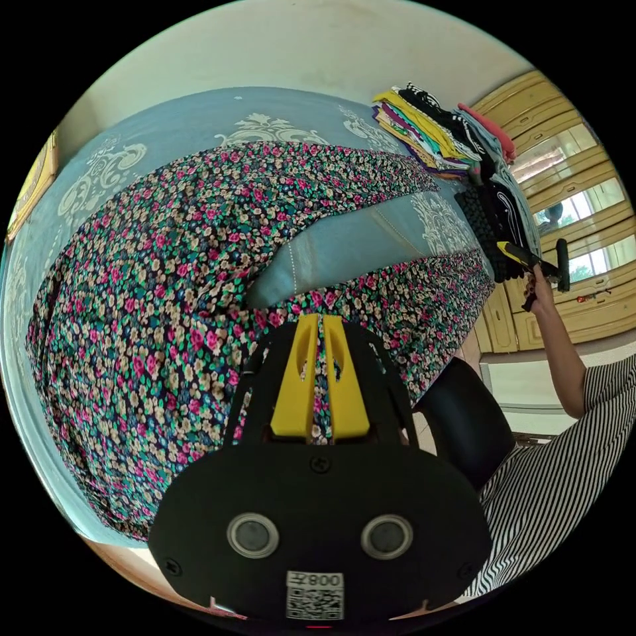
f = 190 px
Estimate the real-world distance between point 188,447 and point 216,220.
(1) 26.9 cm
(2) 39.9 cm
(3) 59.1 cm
2
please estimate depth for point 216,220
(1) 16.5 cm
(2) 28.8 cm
2
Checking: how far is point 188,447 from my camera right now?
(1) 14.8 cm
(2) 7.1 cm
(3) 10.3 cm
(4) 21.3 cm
4
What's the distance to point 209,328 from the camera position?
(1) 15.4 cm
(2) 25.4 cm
2
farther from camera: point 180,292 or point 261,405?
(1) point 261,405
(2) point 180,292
2
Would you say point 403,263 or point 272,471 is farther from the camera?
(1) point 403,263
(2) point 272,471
1
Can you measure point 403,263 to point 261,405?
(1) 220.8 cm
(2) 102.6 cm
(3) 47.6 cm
3
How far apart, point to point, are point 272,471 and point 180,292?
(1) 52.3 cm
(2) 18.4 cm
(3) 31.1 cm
3
